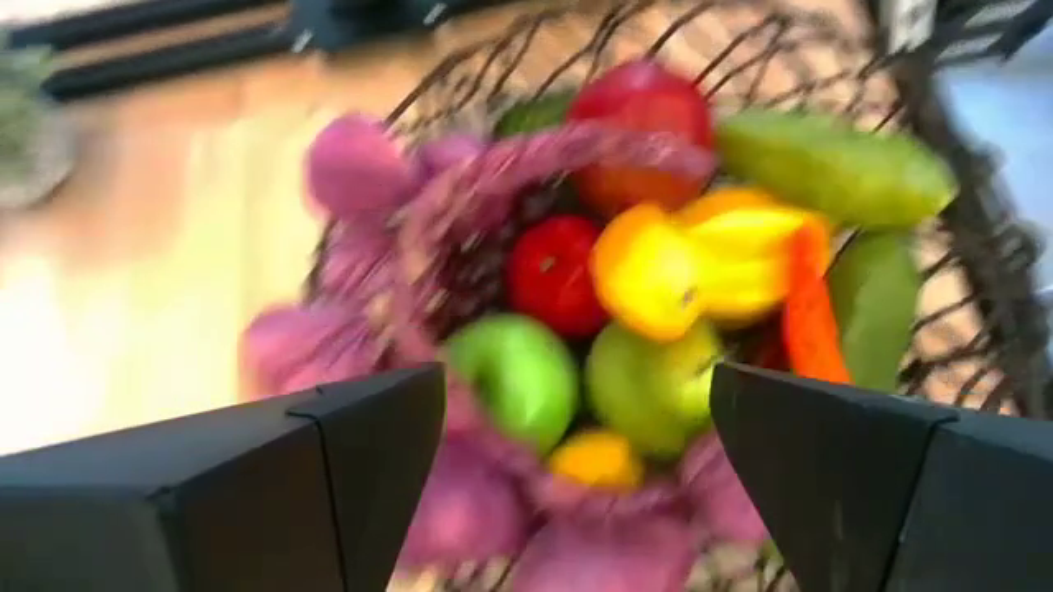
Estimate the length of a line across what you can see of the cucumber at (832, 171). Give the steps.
Actual size: about 4.6 cm
Opposite edges: (822, 211), (846, 122)
Apparent size = sqrt((846 - 822)^2 + (211 - 122)^2) = 92 px
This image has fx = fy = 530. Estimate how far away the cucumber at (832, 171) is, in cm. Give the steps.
Depth = focal length * actual size / apparent size = 530 * 4.6 / 92 = 26.5 cm
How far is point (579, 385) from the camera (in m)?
0.28
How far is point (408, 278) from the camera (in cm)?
22.0
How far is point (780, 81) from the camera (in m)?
0.39
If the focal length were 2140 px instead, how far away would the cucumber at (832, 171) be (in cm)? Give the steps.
Depth = focal length * actual size / apparent size = 2140 * 4.6 / 92 = 107.0 cm
